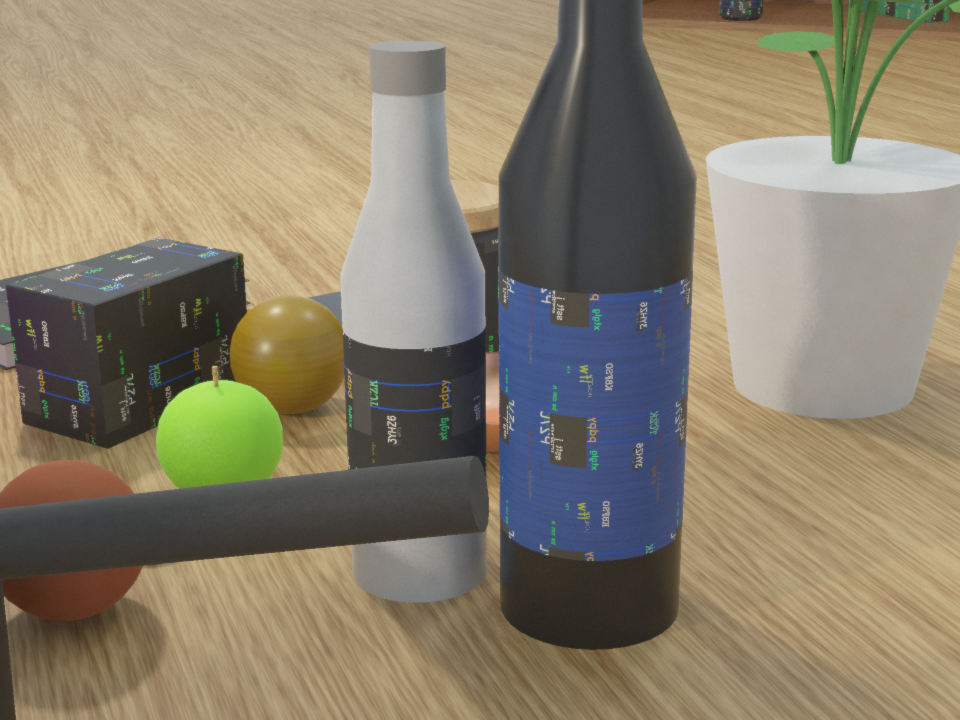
At what distance from the camera does pixel <827, 142> appear?
88.4 cm or so.
How distant is the ball at <289, 353> from the box at <123, 336>?
It's about 8.8 cm.
What's the z-distance of pixel <628, 503> from the camera?
58.1 cm.
Along the viewing direction, how far away is the ball at <289, 353>?
Looks like 80.4 cm.
Tell me the distance between the camera and the box at <123, 336>.
The box at <123, 336> sits about 79.1 cm away.
Determine the distance from the bottle at <413, 321> to pixel <628, 503>.
Roughly 11.1 cm in a straight line.
Camera distance of pixel <866, 242>?
Pixel <866, 242> sits about 77.7 cm away.
How far do you reckon pixel <866, 242> is from pixel <318, 679>?
Just about 37.7 cm.
